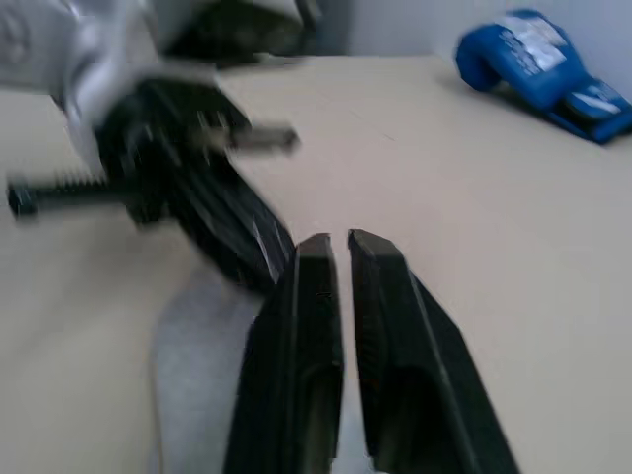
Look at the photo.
the spot at [90, 182] distance to camera:
13.4 cm
Distance (the spot at [169, 391], the spot at [255, 197]):
8.7 cm
the spot at [255, 197] depth from viewpoint:
14.7 cm
the spot at [93, 14] distance to camera:
16.1 cm
depth to the spot at [191, 96]:
15.0 cm
sensor-to-spot at [269, 141] distance:
17.0 cm
the spot at [75, 125] camera distance:
16.0 cm
